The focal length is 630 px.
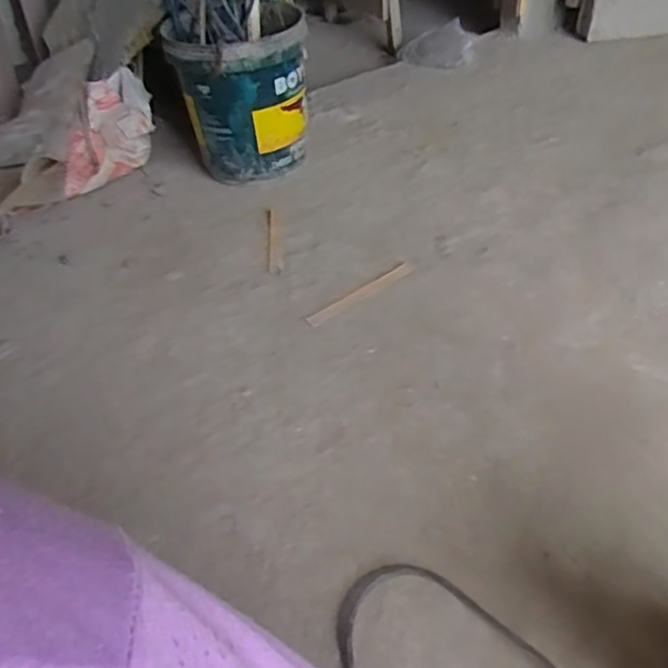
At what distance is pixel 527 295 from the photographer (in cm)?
108.7

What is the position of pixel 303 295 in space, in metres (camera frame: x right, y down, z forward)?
(-0.058, -0.074, 1.217)

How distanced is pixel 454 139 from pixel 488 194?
1.037ft

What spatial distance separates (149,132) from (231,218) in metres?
0.443

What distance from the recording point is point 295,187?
1525 mm

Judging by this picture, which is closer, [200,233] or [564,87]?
[200,233]

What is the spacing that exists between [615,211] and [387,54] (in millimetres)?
1240

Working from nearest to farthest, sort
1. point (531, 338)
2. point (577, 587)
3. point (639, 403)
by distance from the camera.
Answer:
point (577, 587) < point (639, 403) < point (531, 338)

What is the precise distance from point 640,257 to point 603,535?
23.62 inches

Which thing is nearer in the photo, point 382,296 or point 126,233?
point 382,296

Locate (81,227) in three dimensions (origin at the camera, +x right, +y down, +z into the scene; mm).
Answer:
(-602, -254, 1552)

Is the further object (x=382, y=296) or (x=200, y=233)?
(x=200, y=233)

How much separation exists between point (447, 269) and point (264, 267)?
37.0cm

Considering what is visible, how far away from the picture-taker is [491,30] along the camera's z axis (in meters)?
2.207

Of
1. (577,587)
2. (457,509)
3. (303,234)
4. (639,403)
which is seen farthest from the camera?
(303,234)

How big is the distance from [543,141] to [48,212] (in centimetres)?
121.8

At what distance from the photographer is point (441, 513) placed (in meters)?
0.831

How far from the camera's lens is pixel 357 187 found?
1478 mm

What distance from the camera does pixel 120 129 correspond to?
1.691 metres

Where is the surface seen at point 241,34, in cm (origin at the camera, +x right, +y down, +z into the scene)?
(-22.3, -72.7, 156.9)

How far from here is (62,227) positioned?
1554mm

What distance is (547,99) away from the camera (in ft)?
5.685

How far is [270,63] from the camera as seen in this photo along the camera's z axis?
137.8 centimetres
